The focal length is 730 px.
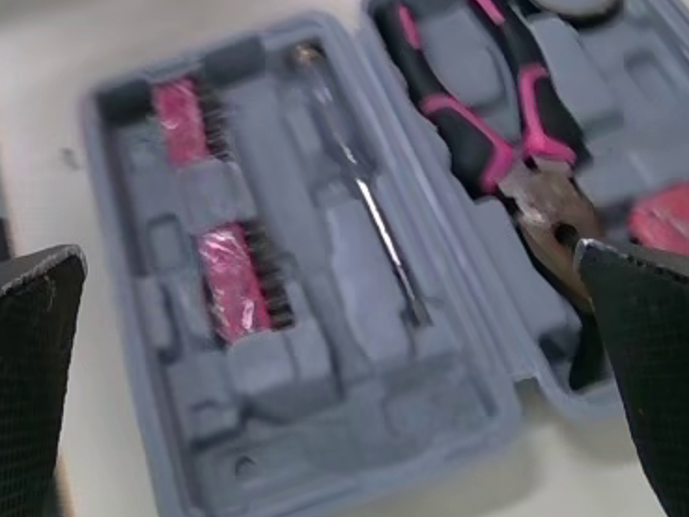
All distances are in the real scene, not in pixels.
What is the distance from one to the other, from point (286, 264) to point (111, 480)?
9.8 centimetres

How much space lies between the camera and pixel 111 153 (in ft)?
1.01

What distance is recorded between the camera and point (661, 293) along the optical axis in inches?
3.42

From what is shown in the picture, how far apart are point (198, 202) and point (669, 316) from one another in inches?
8.77

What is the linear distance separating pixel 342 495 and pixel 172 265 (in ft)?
0.34

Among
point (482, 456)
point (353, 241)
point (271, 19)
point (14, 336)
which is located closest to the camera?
point (14, 336)

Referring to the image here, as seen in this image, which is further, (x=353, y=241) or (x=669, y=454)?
(x=353, y=241)

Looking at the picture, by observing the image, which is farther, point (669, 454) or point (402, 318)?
point (402, 318)

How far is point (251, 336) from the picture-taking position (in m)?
0.26

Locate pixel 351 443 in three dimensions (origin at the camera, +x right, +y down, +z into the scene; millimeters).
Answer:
(2, 59, 242)

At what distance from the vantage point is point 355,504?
234 millimetres

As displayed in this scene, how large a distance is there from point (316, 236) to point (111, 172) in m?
0.09

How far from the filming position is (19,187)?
0.32 meters

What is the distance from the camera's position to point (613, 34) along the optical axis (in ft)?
1.01

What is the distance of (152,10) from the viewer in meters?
0.35

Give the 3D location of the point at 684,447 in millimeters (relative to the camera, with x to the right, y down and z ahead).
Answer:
(36, 20, 84)

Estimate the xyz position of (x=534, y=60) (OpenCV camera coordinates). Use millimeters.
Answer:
(76, -80, 299)

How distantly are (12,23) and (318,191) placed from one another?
0.21m

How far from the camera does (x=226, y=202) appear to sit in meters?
0.29

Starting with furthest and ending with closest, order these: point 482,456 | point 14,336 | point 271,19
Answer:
1. point 271,19
2. point 482,456
3. point 14,336

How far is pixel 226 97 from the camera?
314 mm

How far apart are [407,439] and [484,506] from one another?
1.19 inches

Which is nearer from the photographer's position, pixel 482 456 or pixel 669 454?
pixel 669 454
